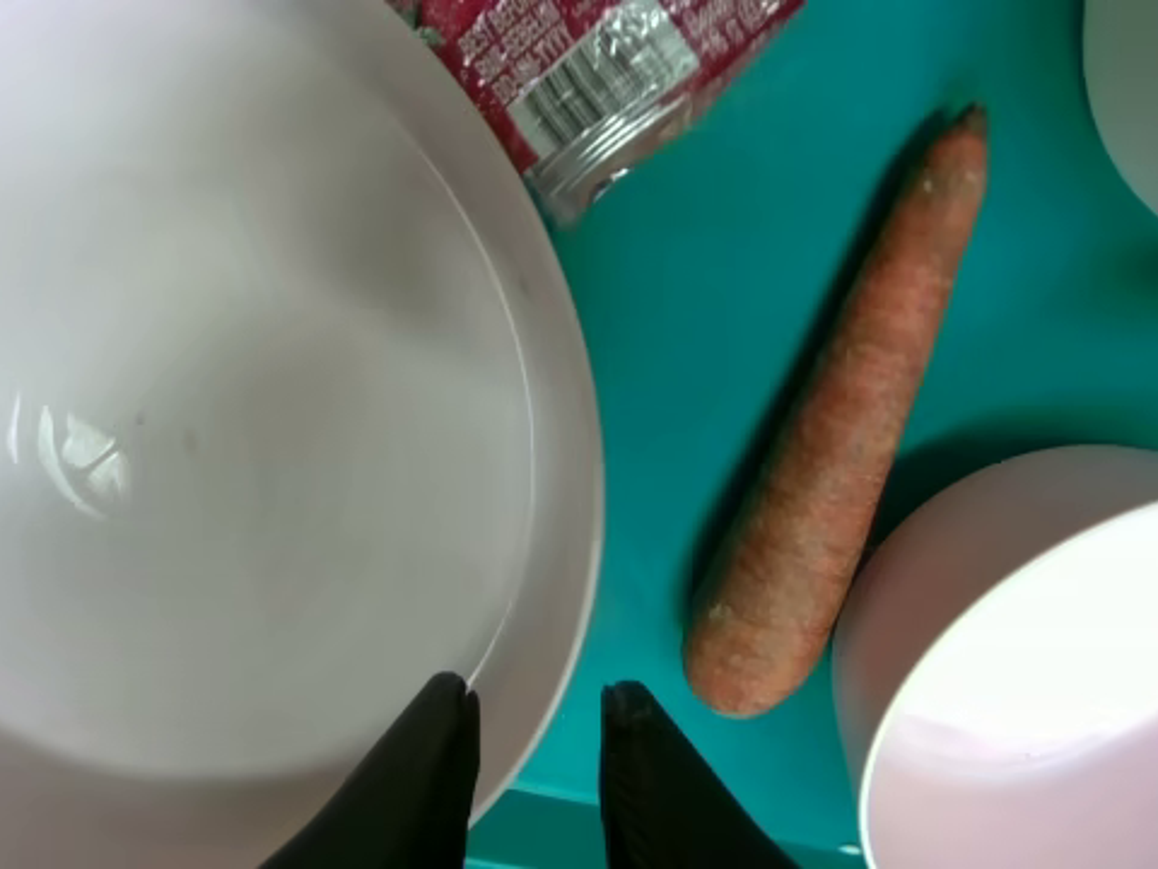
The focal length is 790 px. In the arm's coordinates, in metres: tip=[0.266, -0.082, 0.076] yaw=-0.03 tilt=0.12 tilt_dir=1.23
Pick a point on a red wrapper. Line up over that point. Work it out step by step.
Red wrapper: pixel (599, 76)
Spot straight below the gripper: (523, 478)
Offset right in the image ≈ 0.013 m
Offset up in the image ≈ 0.078 m
Image right, in the arm's axes = (cos(yaw), sin(yaw)) = (cos(-0.03), sin(-0.03)) = (1.000, -0.030)
Image up, in the arm's axes = (-sin(yaw), cos(yaw)) = (0.030, 1.000)
Move = offset right × image right + offset up × image up = 0.013 × (1.000, -0.030) + 0.078 × (0.030, 1.000) = (0.015, 0.078) m
New position = tip + move = (0.266, -0.082) + (0.015, 0.078) = (0.281, -0.004) m
Length of the move = √(0.015² + 0.078²) = 0.079 m
Lined up to begin with (within 0.02 m)? 0.079 ≥ 0.02, so no
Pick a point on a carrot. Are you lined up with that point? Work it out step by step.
Carrot: pixel (840, 486)
Spot straight below the gripper: (523, 478)
Offset right in the image ≈ 0.061 m
Offset up in the image ≈ 0.005 m
Image right, in the arm's axes = (cos(yaw), sin(yaw)) = (cos(-0.03), sin(-0.03)) = (1.000, -0.030)
Image up, in the arm's axes = (-sin(yaw), cos(yaw)) = (0.030, 1.000)
Move = offset right × image right + offset up × image up = 0.061 × (1.000, -0.030) + 0.005 × (0.030, 1.000) = (0.061, 0.003) m
New position = tip + move = (0.266, -0.082) + (0.061, 0.003) = (0.327, -0.079) m
Length of the move = √(0.061² + 0.003²) = 0.061 m
Lined up (within 0.02 m)? 0.061 ≥ 0.02, so no
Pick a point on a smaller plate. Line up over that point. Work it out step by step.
Smaller plate: pixel (1094, 677)
Spot straight below the gripper: (523, 478)
Offset right in the image ≈ 0.145 m
Offset up in the image ≈ -0.056 m
Image right, in the arm's axes = (cos(yaw), sin(yaw)) = (cos(-0.03), sin(-0.03)) = (1.000, -0.030)
Image up, in the arm's axes = (-sin(yaw), cos(yaw)) = (0.030, 1.000)
Move = offset right × image right + offset up × image up = 0.145 × (1.000, -0.030) + (-0.056) × (0.030, 1.000) = (0.143, -0.060) m
New position = tip + move = (0.266, -0.082) + (0.143, -0.060) = (0.409, -0.142) m
Length of the move = √(0.143² + (-0.060)²) = 0.155 m
Lined up to begin with (within 0.02 m)? 0.155 ≥ 0.02, so no
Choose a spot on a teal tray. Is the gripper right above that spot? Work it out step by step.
Teal tray: pixel (732, 317)
Spot straight below the gripper: (523, 478)
Offset right in the image ≈ 0.043 m
Offset up in the image ≈ 0.034 m
Image right, in the arm's axes = (cos(yaw), sin(yaw)) = (cos(-0.03), sin(-0.03)) = (1.000, -0.030)
Image up, in the arm's axes = (-sin(yaw), cos(yaw)) = (0.030, 1.000)
Move = offset right × image right + offset up × image up = 0.043 × (1.000, -0.030) + 0.034 × (0.030, 1.000) = (0.044, 0.033) m
New position = tip + move = (0.266, -0.082) + (0.044, 0.033) = (0.310, -0.049) m
Length of the move = √(0.044² + 0.033²) = 0.055 m
Lined up (within 0.02 m)? 0.055 ≥ 0.02, so no
